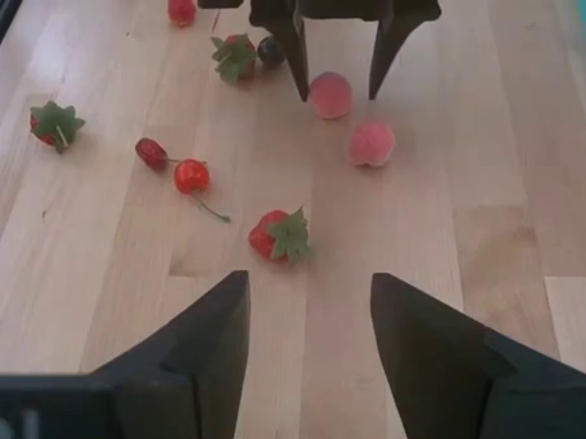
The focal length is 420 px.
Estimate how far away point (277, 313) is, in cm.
26.1
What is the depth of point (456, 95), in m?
0.317
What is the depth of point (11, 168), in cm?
34.7
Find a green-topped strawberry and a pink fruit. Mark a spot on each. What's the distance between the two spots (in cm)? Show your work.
Green-topped strawberry: at (55, 122), depth: about 33.0 cm
Pink fruit: at (372, 140), depth: about 28.1 cm
Offset across the image: about 23.8 cm
Depth offset = 33.0 - 28.1 = 4.9 cm
Total distance = sqrt(offset across the image^2 + depth offset^2) = sqrt(23.8^2 + 4.9^2) = 24.3 cm
